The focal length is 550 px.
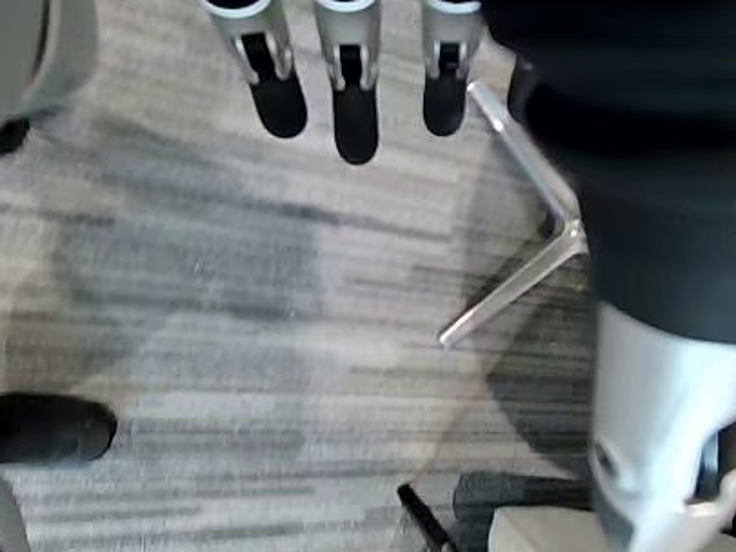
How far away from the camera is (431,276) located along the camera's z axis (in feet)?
2.21

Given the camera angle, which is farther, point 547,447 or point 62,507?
point 547,447

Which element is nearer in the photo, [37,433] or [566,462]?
[37,433]

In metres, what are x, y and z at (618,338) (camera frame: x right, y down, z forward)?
(0.029, 0.007, 0.063)

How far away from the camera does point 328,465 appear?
25.62 inches

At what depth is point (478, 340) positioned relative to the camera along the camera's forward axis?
0.71 metres

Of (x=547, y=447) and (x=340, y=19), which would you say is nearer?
(x=340, y=19)

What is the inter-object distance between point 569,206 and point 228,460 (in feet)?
1.62

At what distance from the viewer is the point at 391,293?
0.66 m

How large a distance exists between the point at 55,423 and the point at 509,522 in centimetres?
44.4

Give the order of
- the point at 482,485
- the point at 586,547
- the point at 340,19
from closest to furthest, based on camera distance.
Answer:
the point at 340,19 → the point at 586,547 → the point at 482,485

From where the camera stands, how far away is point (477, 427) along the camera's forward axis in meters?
0.72

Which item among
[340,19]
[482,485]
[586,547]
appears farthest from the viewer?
[482,485]

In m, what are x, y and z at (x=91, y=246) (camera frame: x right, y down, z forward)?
(-0.259, -0.030, 0.543)

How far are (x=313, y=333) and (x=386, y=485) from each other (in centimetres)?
21.3

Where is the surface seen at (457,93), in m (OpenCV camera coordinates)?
(0.028, -0.058, 0.169)

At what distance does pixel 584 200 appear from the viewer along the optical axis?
2.23 inches

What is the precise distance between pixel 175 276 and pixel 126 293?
46 millimetres

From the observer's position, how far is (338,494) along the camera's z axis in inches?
26.00

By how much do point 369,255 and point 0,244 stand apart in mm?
350

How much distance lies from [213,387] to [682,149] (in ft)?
1.95

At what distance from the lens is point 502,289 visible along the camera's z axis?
2.209 feet

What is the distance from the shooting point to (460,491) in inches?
28.27
